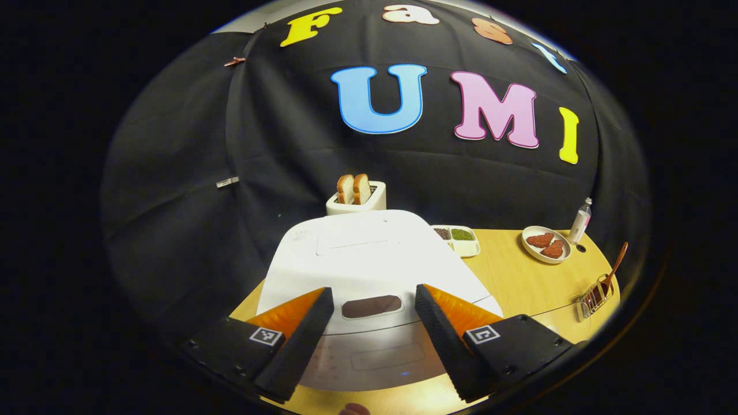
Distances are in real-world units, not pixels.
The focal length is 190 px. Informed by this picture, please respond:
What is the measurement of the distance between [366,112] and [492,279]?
659 mm

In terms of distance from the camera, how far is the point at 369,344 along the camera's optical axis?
0.376 ft

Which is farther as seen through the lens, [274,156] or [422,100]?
[274,156]

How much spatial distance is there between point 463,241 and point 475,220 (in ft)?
0.59

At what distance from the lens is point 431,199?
0.62 m

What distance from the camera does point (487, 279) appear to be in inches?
13.77

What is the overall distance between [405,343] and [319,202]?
2.275 feet

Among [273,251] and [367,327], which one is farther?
[273,251]

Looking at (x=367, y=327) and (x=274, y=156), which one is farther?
(x=274, y=156)

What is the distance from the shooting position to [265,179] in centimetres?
69.7

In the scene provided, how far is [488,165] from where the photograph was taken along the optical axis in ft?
1.68

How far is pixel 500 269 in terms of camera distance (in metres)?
0.38

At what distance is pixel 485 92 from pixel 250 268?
1.31 m

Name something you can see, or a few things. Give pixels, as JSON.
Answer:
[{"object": "dark button", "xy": [370, 306]}, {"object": "white rice cooker", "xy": [369, 259]}]

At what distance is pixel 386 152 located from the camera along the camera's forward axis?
57.9 centimetres

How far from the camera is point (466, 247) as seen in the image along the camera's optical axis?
0.47 m

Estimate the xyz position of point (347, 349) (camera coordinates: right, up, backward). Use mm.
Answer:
(-19, -129, -111)

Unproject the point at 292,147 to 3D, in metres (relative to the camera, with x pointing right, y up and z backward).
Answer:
(-0.300, 0.279, -0.625)
